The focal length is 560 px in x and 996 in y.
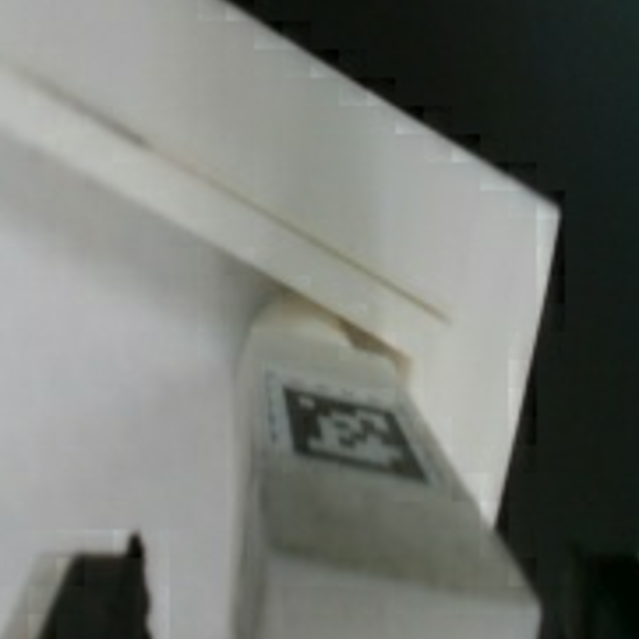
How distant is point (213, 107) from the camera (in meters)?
0.115

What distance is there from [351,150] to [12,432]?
94 mm

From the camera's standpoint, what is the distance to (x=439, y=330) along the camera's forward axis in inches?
4.98

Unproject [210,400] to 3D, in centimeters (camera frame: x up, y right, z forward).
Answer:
(-1.2, -2.9, 14.8)

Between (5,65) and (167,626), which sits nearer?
(5,65)

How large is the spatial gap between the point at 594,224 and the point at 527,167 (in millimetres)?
23

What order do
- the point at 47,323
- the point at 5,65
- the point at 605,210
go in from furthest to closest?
the point at 605,210
the point at 47,323
the point at 5,65

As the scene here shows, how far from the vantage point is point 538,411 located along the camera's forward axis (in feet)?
0.538

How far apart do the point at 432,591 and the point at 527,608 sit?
12mm

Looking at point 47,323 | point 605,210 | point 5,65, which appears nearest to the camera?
point 5,65

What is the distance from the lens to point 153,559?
150mm

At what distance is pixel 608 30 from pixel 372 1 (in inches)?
2.63

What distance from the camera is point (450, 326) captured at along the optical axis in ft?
0.415

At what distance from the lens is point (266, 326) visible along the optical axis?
0.445 feet

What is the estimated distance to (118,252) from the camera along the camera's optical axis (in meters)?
0.140

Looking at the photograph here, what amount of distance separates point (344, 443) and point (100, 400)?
0.082 m

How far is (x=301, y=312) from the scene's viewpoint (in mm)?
134

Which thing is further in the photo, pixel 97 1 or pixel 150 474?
pixel 150 474

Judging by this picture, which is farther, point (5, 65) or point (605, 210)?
point (605, 210)

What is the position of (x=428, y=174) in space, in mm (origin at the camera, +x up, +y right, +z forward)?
(18, 24, 122)

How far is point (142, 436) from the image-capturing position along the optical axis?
14.6 cm

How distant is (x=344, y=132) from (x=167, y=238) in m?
0.051

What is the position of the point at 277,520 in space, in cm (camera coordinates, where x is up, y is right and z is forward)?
(-1.3, -0.5, 6.5)
